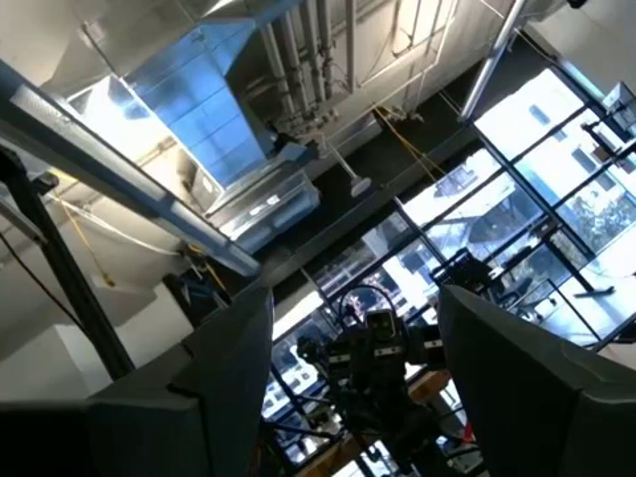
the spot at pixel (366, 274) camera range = 4.624 m
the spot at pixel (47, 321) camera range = 4.357 m
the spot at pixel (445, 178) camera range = 4.581 m
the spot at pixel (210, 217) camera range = 3.945 m
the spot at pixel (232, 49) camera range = 2.280 m
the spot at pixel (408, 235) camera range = 4.587 m
